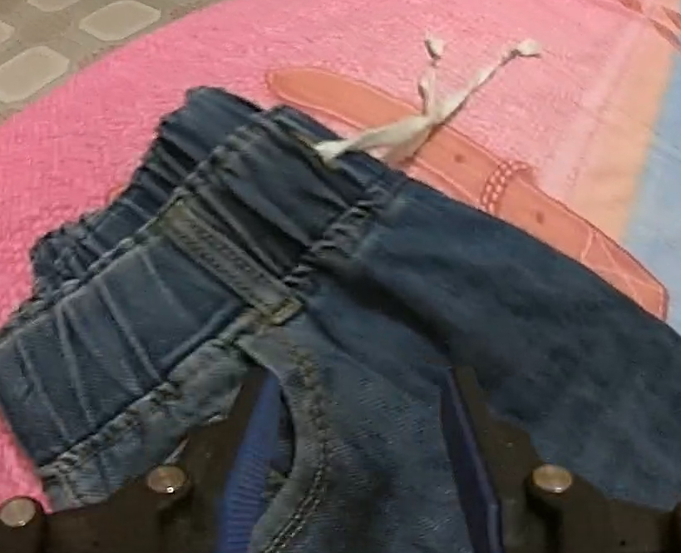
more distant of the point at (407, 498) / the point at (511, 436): point at (407, 498)
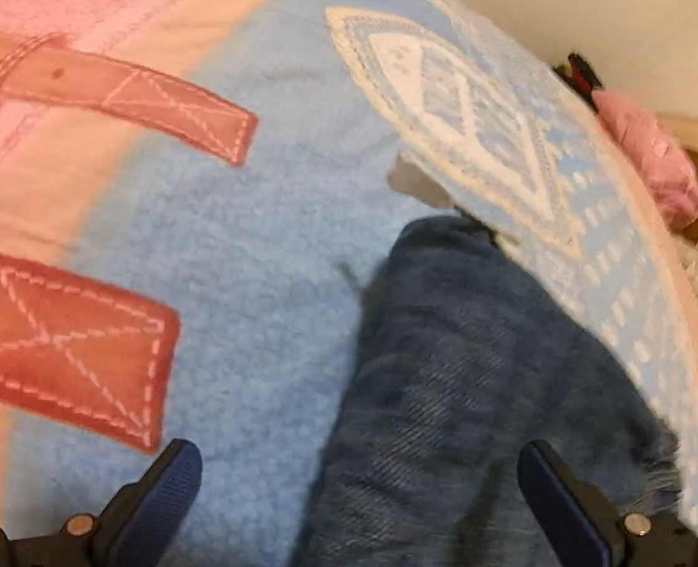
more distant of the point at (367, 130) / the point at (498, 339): point at (367, 130)
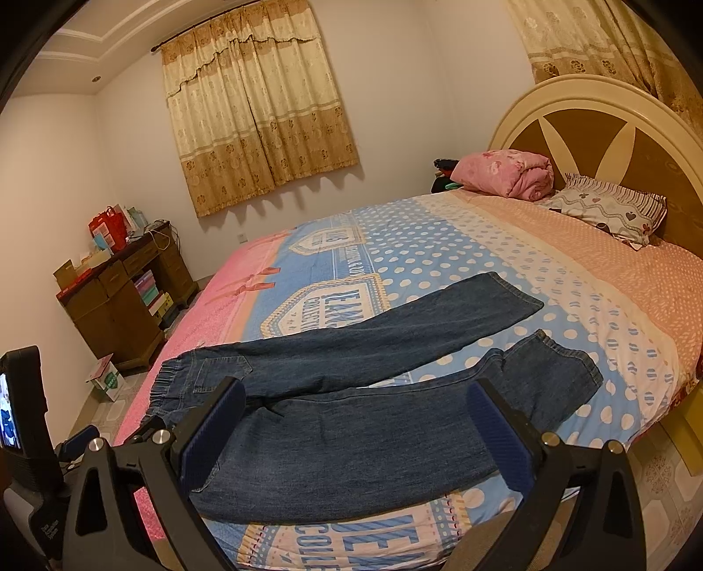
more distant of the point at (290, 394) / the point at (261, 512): point at (290, 394)
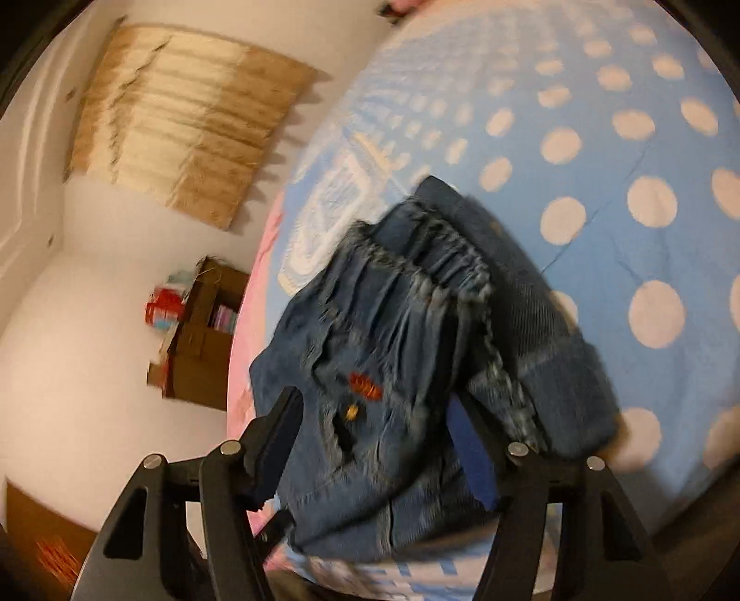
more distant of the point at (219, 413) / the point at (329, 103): point at (219, 413)
